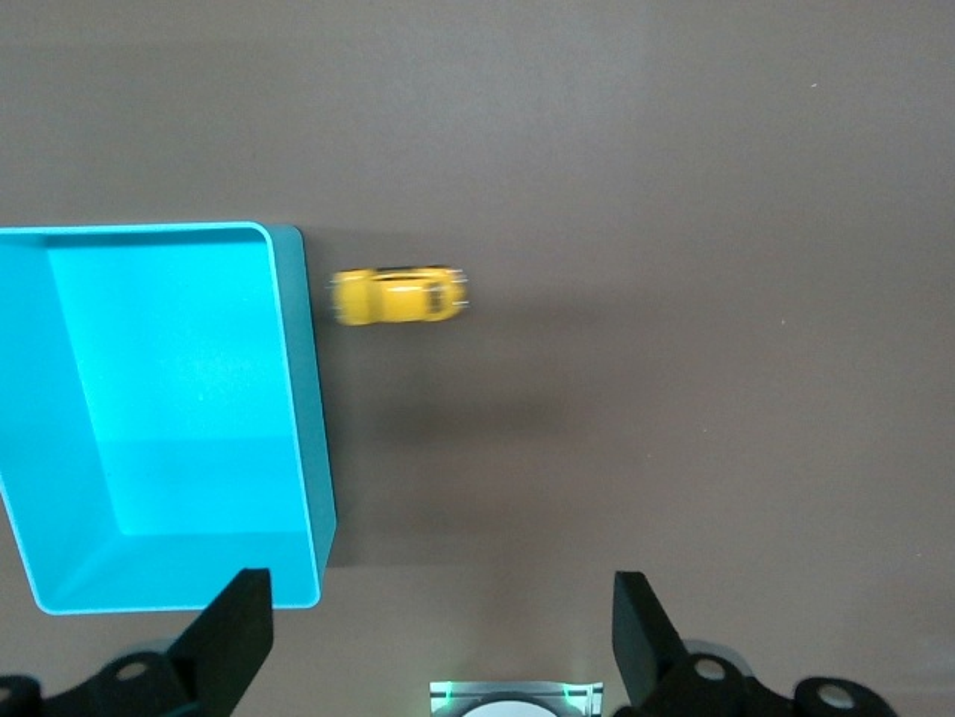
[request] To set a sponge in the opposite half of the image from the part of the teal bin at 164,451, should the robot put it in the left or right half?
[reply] right
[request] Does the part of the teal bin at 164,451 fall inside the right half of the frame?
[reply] no
